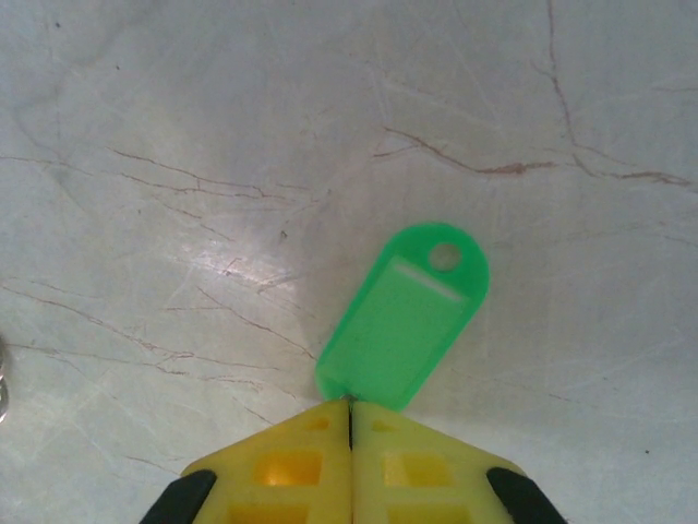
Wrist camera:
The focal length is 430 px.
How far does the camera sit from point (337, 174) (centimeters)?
8.0
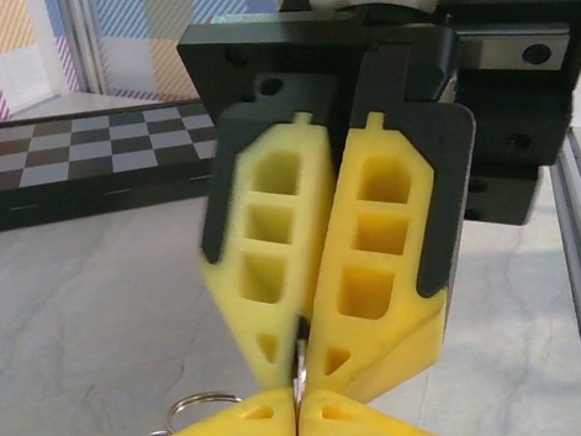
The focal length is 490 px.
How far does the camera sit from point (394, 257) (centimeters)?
9.5
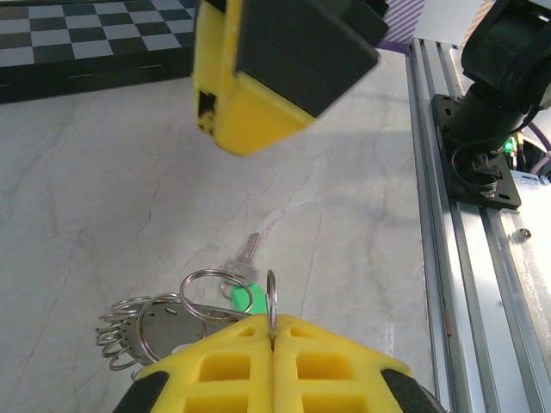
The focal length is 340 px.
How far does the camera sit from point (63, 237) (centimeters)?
26.5
